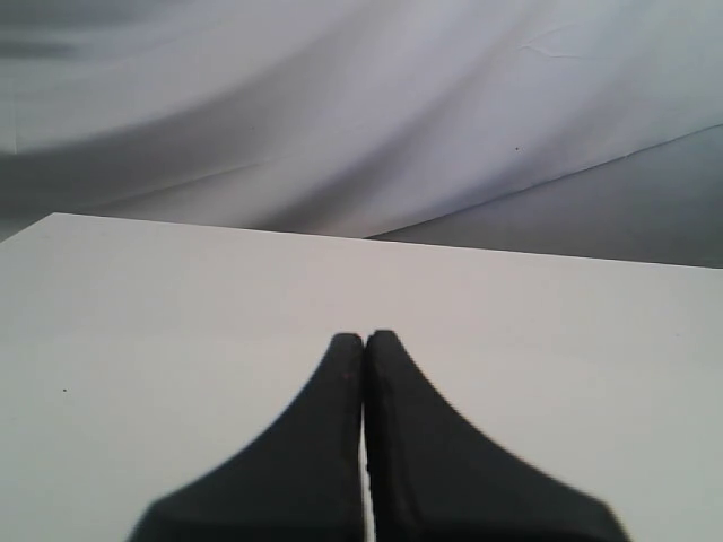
Q: depth of the spot at pixel [244, 54]
A: 86 cm
B: 157 cm
C: 285 cm
A: A: 86 cm
Q: depth of the spot at pixel [210, 35]
A: 163 cm
B: 87 cm
A: B: 87 cm
Q: depth of the spot at pixel [98, 208]
A: 68 cm
B: 100 cm
C: 46 cm
A: B: 100 cm
Q: depth of the spot at pixel [609, 379]
A: 114 cm
B: 30 cm
C: 46 cm
D: 73 cm
A: C: 46 cm
Q: depth of the spot at pixel [78, 125]
A: 147 cm
B: 94 cm
A: B: 94 cm
